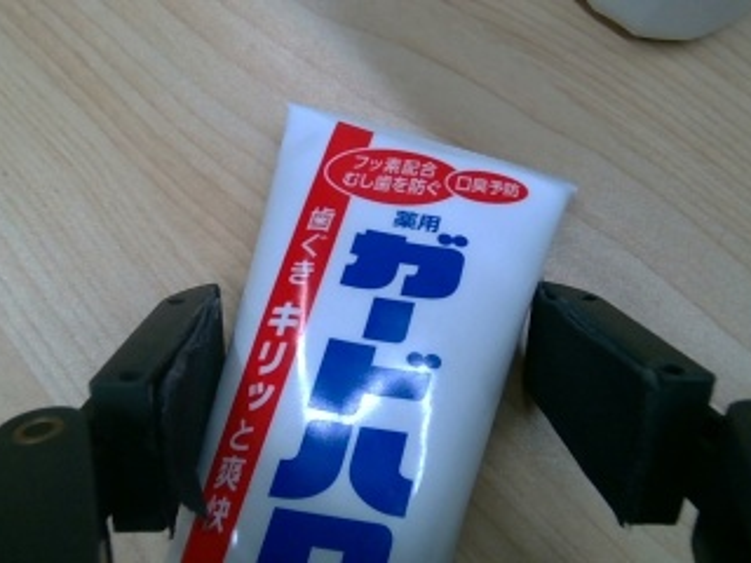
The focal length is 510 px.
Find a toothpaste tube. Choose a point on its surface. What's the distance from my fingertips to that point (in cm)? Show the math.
Where the fingertips would meet: pixel (375, 311), depth ≈ 11.2 cm
Toothpaste tube: pixel (409, 224), depth ≈ 8.4 cm
Ahead = object depth - fingertip depth = 8.4 - 11.2 = -2.8 cm
Right of the fingertips ≈ 0.3 cm
Down from the fingertips ≈ -1.6 cm
Total distance = √(ahead² + right² + down²) = √((-2.8)² + 0.3² + (-1.6)²) = 3.2 cm
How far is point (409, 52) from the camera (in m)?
0.122
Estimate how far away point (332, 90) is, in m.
0.120
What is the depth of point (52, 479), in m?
0.054
